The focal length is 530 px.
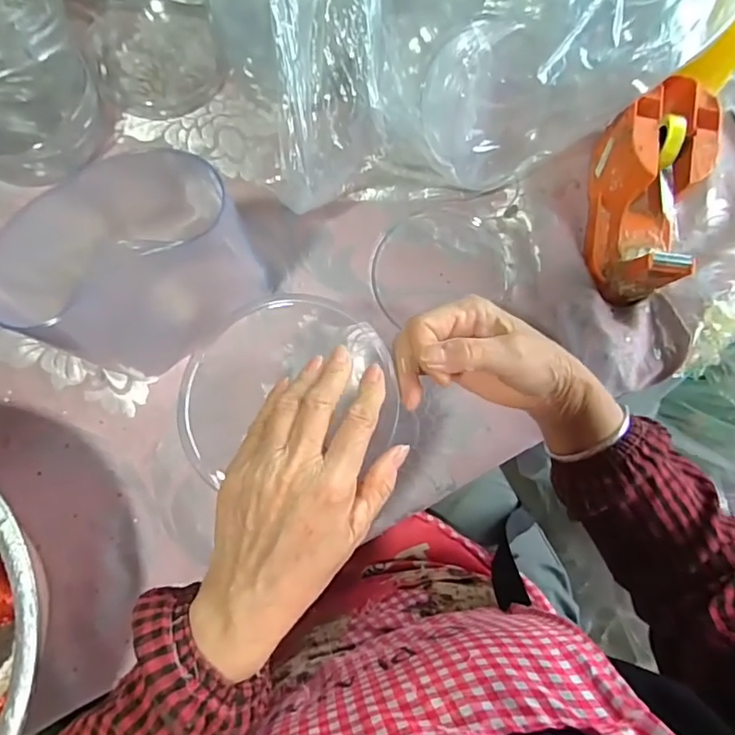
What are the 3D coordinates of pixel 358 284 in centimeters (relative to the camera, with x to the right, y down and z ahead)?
(-0.8, -7.4, 47.4)

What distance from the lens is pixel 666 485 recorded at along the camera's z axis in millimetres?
336

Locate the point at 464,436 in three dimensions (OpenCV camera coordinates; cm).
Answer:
(8.3, 5.8, 44.8)

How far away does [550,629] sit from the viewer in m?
0.277

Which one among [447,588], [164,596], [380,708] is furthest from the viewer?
[447,588]

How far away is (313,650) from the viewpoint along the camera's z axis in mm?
417

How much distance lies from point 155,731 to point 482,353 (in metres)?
0.240

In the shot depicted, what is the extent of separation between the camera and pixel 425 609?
0.416 m

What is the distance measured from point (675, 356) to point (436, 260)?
8.90 inches

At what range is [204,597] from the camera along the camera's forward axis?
0.272 metres

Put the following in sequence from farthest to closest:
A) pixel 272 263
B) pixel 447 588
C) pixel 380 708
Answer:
1. pixel 272 263
2. pixel 447 588
3. pixel 380 708

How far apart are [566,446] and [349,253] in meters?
0.254

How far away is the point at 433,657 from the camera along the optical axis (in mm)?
273

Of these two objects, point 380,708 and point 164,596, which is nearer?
point 380,708

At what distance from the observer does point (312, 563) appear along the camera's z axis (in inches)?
10.39

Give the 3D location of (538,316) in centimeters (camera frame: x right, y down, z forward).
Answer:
(14.7, -4.4, 44.8)

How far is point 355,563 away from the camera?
50.8cm

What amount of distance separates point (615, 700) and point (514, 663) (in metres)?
0.044

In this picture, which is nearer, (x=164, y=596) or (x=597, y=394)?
(x=164, y=596)

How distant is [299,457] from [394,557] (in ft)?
0.909

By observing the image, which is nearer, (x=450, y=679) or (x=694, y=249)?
(x=450, y=679)

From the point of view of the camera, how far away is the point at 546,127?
1.520ft

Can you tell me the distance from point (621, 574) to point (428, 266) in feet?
0.949
